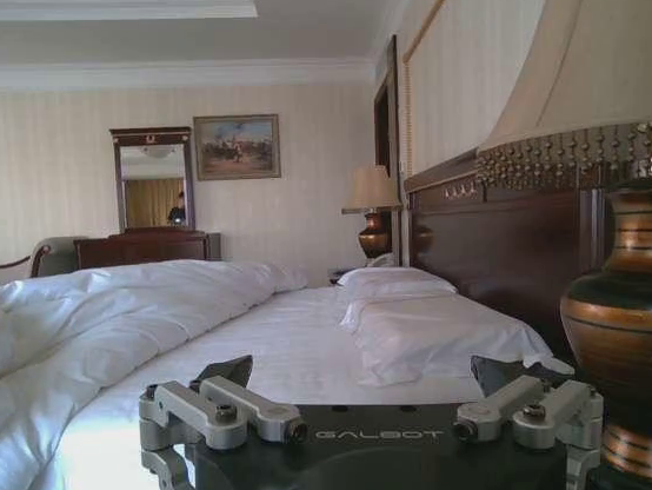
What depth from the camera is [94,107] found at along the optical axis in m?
4.445

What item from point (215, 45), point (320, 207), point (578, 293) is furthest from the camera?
point (320, 207)

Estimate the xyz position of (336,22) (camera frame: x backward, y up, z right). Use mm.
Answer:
(-3694, 1759, 81)

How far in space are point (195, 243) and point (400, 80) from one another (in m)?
2.174

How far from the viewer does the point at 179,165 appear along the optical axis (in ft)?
14.594

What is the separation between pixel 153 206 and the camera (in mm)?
4467

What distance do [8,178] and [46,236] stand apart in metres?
0.638

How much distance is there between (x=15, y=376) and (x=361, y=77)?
4116 millimetres

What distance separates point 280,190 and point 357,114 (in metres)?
1.045

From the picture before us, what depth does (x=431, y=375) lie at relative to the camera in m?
1.050

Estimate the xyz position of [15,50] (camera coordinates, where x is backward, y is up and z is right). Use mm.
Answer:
(-3985, 1639, -2607)

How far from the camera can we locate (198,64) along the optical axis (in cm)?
445.3

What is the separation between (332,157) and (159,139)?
164.3cm

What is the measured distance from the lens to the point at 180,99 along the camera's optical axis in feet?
14.651

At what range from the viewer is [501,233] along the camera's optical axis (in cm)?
146.3

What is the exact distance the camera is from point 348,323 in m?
1.640

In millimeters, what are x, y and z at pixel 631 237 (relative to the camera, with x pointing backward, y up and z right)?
(-547, 9, 372)

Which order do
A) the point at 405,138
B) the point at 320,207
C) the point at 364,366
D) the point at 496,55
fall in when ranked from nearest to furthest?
the point at 364,366 < the point at 496,55 < the point at 405,138 < the point at 320,207

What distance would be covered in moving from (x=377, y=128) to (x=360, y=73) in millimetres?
582

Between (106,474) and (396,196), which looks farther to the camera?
(396,196)

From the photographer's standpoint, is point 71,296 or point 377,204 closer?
point 71,296

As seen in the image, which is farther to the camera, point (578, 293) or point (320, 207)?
point (320, 207)

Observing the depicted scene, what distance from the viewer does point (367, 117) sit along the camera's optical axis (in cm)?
452.0
